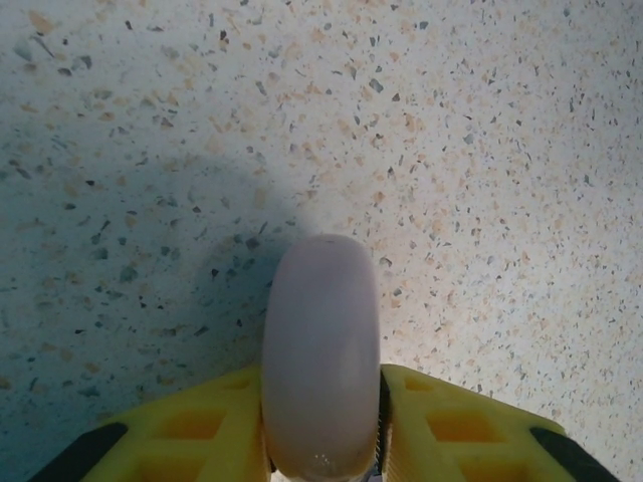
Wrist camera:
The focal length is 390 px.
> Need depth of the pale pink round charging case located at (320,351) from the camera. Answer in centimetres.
6.0 cm
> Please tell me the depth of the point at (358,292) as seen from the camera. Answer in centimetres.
6.7 cm
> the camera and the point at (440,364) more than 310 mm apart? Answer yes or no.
no
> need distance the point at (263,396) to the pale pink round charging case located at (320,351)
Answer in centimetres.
1.4 cm
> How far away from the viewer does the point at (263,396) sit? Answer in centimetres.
6.5 cm
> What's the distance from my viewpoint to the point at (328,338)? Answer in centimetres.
6.1 cm
